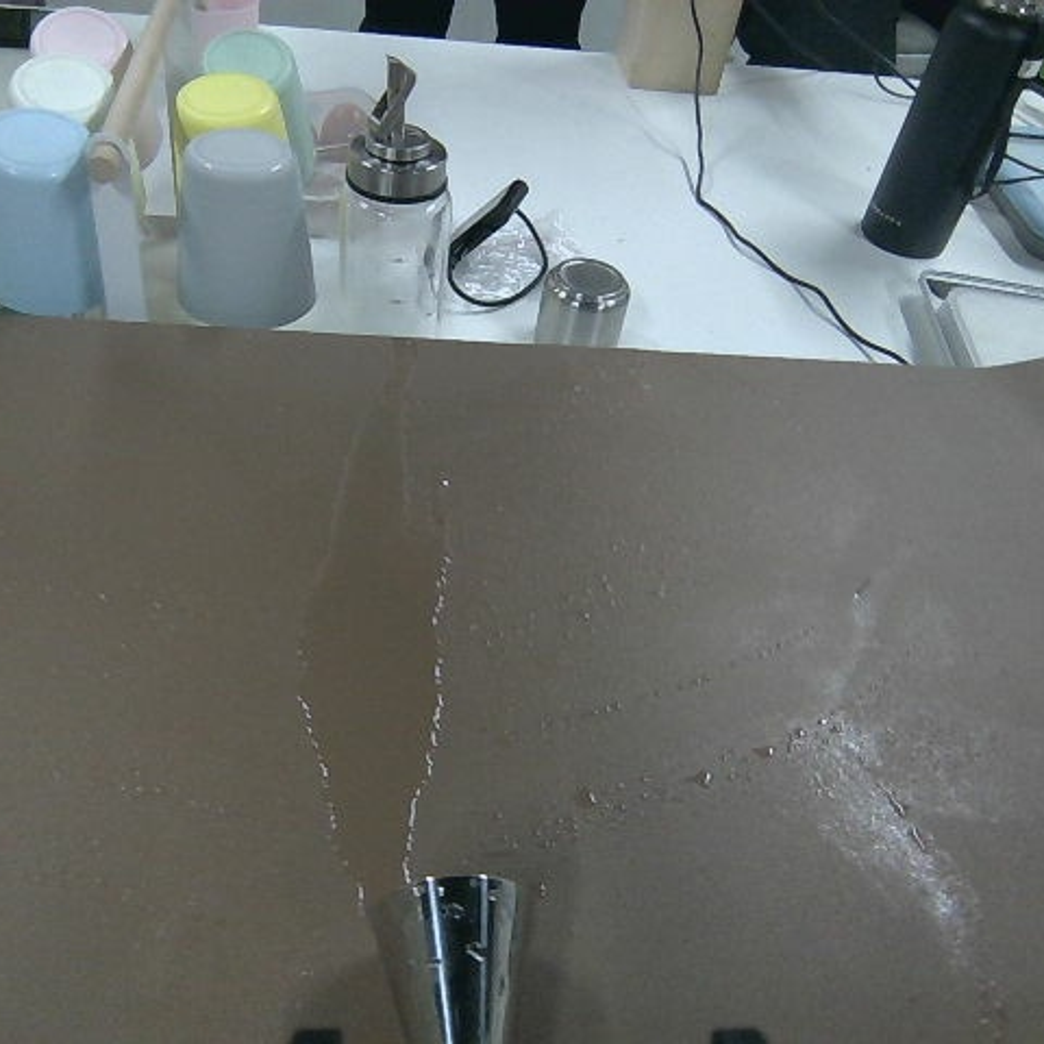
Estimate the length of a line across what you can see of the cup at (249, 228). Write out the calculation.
True size ≈ 6.3 cm
Edges: (179, 228), (305, 228)
Apparent size = 305 - 179 = 126 px
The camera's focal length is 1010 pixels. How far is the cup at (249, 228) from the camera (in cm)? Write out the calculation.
Depth = focal length × true size / apparent size = 1010 × 6.3 / 126 = 50.5 cm
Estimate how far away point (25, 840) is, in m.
0.31
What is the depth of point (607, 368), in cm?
50.3
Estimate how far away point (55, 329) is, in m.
0.48
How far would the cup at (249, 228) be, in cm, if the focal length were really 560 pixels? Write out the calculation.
Depth = focal length × true size / apparent size = 560 × 6.3 / 126 = 28.0 cm
